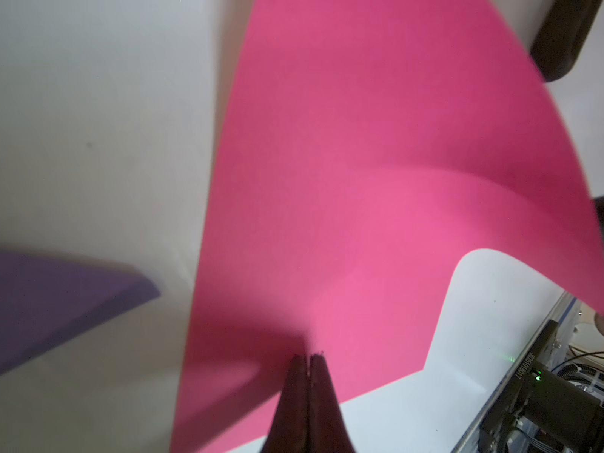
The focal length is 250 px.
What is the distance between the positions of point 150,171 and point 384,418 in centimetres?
17.3

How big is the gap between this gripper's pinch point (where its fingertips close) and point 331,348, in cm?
1.4

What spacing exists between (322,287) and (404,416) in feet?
0.44

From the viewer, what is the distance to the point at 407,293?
12.1cm

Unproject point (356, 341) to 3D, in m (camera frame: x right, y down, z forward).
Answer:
(0.025, 0.048, 0.112)

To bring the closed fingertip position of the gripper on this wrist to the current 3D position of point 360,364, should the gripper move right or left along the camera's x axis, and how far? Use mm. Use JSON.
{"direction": "right", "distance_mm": 26}

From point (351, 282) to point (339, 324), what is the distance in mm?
18

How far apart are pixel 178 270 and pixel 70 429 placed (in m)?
0.04

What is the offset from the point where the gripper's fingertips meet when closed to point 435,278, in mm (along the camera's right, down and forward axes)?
(69, -24, 37)

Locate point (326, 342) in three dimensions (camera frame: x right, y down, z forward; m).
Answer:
(0.010, 0.044, 0.102)

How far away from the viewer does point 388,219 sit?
0.303ft

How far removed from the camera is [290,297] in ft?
0.28

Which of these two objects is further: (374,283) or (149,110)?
(374,283)

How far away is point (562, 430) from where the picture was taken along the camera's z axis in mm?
274

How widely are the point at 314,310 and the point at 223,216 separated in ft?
0.16

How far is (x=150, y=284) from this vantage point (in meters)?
0.06

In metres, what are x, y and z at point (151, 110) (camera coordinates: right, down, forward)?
(-0.031, -0.022, 0.052)

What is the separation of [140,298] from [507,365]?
1.230ft

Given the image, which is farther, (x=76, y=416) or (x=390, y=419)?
(x=390, y=419)

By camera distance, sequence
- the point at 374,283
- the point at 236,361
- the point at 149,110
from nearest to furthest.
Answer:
the point at 149,110 < the point at 236,361 < the point at 374,283

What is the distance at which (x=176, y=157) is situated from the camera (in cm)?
5.7

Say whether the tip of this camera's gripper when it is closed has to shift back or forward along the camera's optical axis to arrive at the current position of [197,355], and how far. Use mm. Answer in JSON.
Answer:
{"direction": "back", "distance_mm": 21}

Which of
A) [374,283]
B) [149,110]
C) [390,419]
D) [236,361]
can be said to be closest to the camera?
[149,110]

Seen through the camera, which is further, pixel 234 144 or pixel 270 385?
pixel 270 385

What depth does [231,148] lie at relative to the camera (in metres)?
0.06

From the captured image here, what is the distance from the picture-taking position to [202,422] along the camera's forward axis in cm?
8.1

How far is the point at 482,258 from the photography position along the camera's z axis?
163 millimetres
